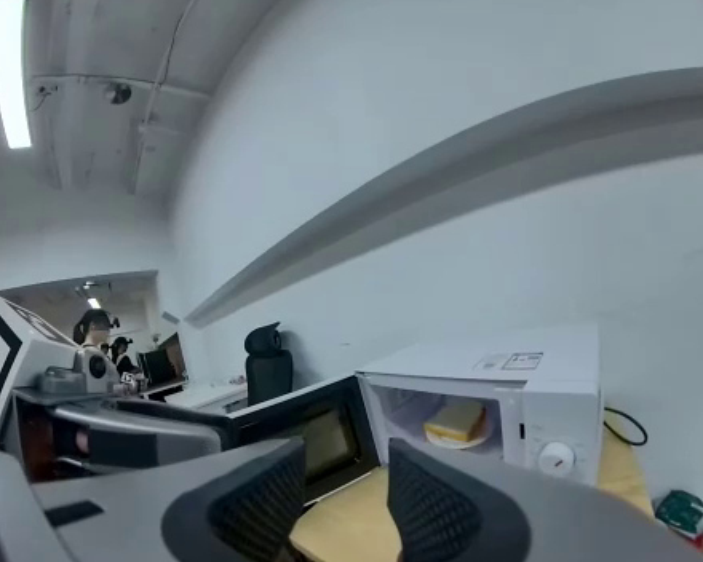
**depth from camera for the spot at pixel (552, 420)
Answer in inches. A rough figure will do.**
Approximately 7 in.

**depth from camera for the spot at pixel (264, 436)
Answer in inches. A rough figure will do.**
Approximately 15 in.

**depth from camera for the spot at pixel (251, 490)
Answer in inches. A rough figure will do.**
Approximately 2 in.

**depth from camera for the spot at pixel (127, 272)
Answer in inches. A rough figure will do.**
Approximately 90 in.

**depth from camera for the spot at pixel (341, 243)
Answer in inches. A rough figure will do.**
Approximately 41 in.

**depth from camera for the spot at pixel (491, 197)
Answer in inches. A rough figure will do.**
Approximately 26 in.

